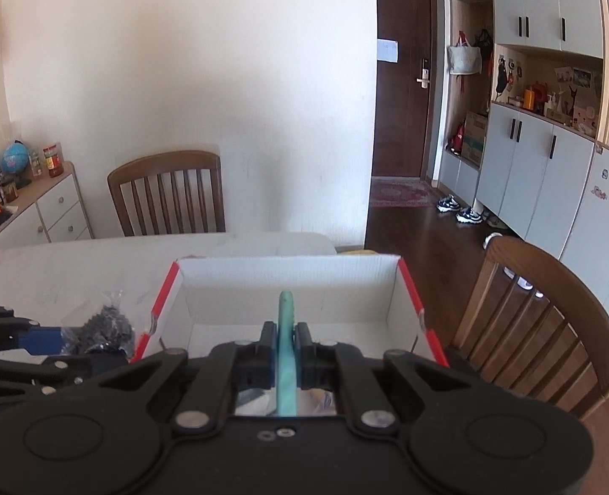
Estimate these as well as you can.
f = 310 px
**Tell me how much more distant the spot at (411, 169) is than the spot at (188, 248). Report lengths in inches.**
94.0 in

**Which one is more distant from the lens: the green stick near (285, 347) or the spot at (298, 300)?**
the spot at (298, 300)

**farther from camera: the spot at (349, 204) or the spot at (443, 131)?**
the spot at (443, 131)

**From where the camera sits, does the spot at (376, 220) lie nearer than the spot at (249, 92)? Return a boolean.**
false

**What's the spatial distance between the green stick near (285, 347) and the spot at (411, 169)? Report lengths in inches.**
124.2 in

